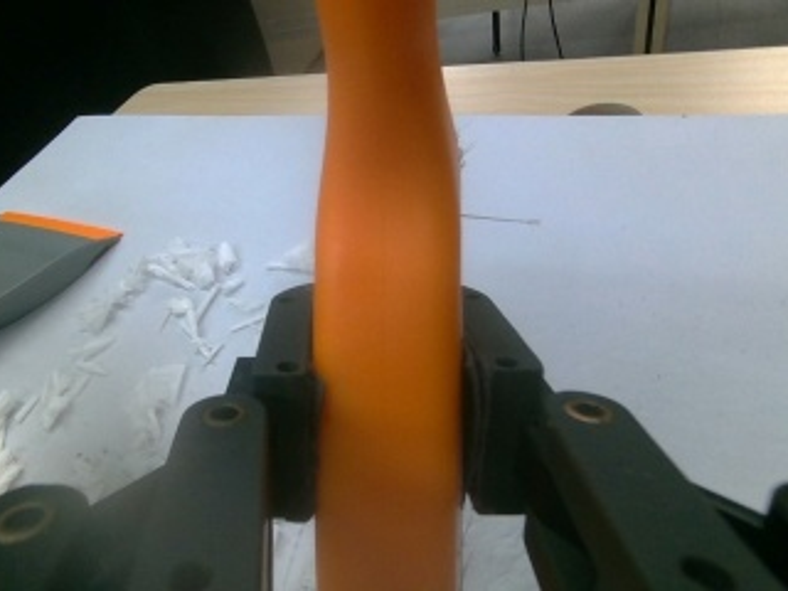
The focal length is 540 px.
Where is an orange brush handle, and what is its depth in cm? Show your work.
Pixel: (385, 343)
Edges: (315, 296), (458, 294)
Span in pixels = sqrt((458 - 315)^2 + (296 - 294)^2) = 143 px
Real span: about 2.2 cm
Depth = focal length * real span / span in pixels = 540 * 2.2 / 143 = 8.3 cm
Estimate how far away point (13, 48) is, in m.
0.97
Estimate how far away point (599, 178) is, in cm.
29.1
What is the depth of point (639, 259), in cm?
24.9
